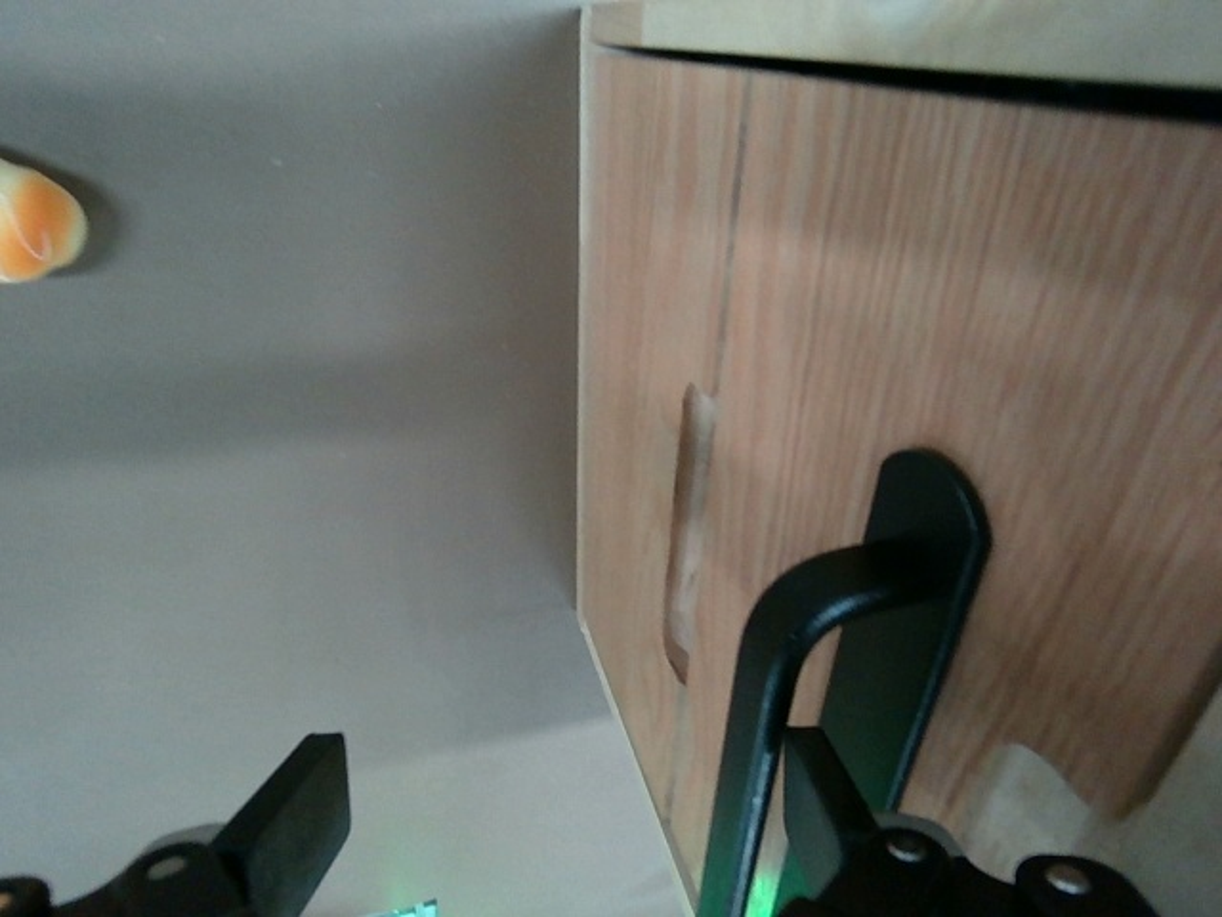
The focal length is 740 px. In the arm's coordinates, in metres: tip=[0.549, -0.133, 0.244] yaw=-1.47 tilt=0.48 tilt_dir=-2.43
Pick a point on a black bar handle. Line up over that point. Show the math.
Black bar handle: at (841, 574)
Spot straight below the gripper: (444, 327)
Offset right in the picture: about 0.050 m
Offset up in the picture: about 0.041 m, after correcting for the viewing angle (in raw pixels, the point is below the landing spot)
Picture right, in the arm's axes = (cos(yaw), sin(yaw)) = (cos(-1.47), sin(-1.47)) = (0.101, -0.995)
Picture up, in the arm's axes = (-sin(yaw), cos(yaw)) = (0.995, 0.101)
Move = offset right * picture right + offset up * picture up = 0.050 * (0.101, -0.995) + 0.041 * (0.995, 0.101) = (0.046, -0.046) m
Target = tip + move = (0.549, -0.133) + (0.046, -0.046) = (0.595, -0.179) m
Distance to move = sqrt(0.046^2 + (-0.046)^2) = 0.065 m
Lined up already (within 0.02 m)? 0.065 >= 0.02, so no
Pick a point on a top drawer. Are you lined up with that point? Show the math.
Top drawer: at (917, 287)
Spot straight below the gripper: (444, 327)
Offset right in the picture: about 0.072 m
Offset up in the picture: about 0.087 m
Picture right, in the arm's axes = (cos(yaw), sin(yaw)) = (cos(-1.47), sin(-1.47)) = (0.101, -0.995)
Picture up, in the arm's axes = (-sin(yaw), cos(yaw)) = (0.995, 0.101)
Move = offset right * picture right + offset up * picture up = 0.072 * (0.101, -0.995) + 0.087 * (0.995, 0.101) = (0.094, -0.063) m
Target = tip + move = (0.549, -0.133) + (0.094, -0.063) = (0.643, -0.196) m
Distance to move = sqrt(0.094^2 + (-0.063)^2) = 0.113 m
Lined up (within 0.02 m)? 0.113 >= 0.02, so no
